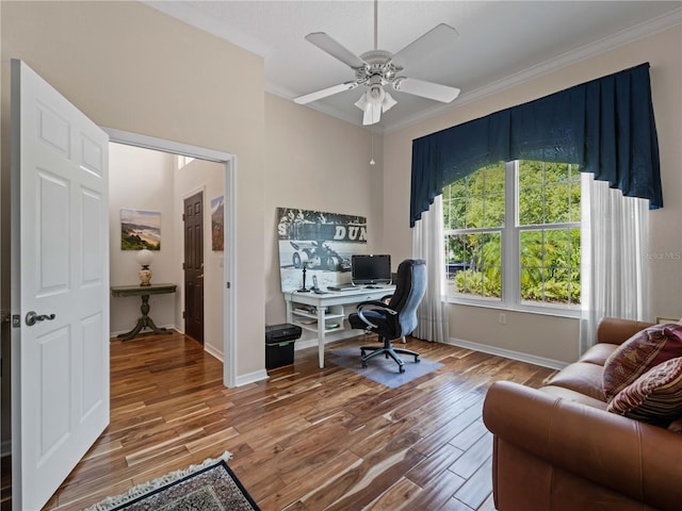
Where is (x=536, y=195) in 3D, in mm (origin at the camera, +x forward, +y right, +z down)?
(3408, 2120, -653)

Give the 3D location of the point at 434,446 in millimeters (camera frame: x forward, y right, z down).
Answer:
(1951, 579, 1187)

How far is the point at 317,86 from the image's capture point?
360 centimetres

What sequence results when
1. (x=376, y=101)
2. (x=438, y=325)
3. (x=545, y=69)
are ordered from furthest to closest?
1. (x=438, y=325)
2. (x=545, y=69)
3. (x=376, y=101)

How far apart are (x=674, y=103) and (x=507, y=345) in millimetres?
2587

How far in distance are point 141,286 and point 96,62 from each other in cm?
327

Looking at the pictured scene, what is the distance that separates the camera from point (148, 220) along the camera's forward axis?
192 inches

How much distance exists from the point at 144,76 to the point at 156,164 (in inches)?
118

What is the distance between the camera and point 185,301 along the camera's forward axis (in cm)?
460

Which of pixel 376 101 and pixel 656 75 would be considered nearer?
pixel 376 101

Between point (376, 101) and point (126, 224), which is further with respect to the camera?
point (126, 224)

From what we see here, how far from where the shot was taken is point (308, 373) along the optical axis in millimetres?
3117

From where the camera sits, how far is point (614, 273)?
2.79 m

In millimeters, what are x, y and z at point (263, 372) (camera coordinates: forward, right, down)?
(2979, -732, 1106)

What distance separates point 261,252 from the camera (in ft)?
9.82

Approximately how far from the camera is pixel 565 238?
10.5 ft

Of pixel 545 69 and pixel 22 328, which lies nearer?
pixel 22 328

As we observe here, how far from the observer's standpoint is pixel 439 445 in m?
1.96

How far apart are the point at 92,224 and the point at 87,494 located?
1467 millimetres

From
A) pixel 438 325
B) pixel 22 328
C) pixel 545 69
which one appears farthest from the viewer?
pixel 438 325

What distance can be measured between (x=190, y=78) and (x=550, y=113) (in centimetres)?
335

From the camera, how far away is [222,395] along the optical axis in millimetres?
2641

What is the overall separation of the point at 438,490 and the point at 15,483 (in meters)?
1.92
